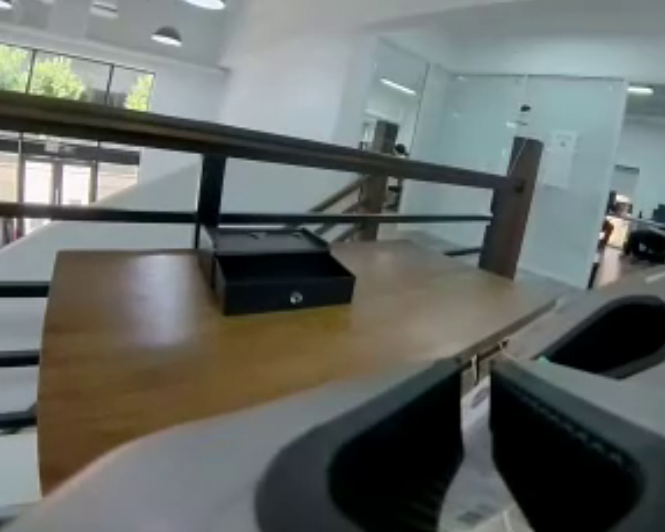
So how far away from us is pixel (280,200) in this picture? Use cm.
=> Maybe 279.4 centimeters.
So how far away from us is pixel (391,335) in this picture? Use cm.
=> Maybe 61.3 centimeters.
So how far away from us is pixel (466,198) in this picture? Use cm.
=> Maybe 387.2 centimeters.
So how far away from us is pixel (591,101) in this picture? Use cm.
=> Maybe 265.8 centimeters.
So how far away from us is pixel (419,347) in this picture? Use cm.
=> Maybe 58.3 centimeters.
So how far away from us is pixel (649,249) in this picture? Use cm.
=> Maybe 391.2 centimeters.
